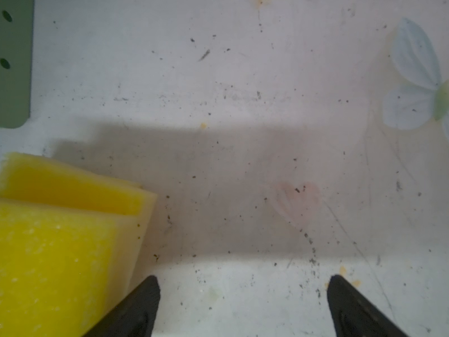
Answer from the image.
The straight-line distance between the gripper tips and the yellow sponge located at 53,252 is 7.8 cm.
